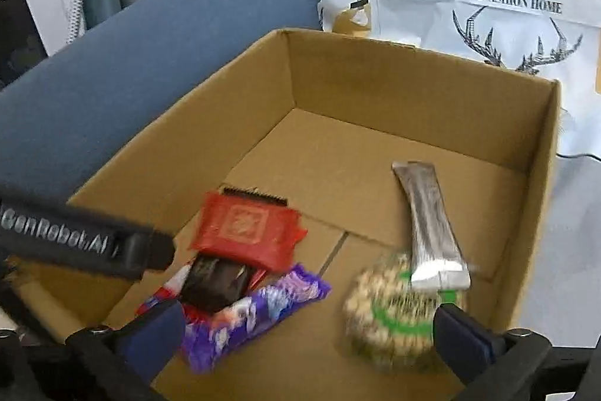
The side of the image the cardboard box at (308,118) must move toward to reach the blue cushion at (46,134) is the left.
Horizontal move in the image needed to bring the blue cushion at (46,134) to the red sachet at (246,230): right.
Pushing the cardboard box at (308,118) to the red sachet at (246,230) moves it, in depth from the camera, closer
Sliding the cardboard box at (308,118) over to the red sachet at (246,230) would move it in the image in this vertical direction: down.
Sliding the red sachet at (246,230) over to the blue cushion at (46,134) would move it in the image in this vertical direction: up.
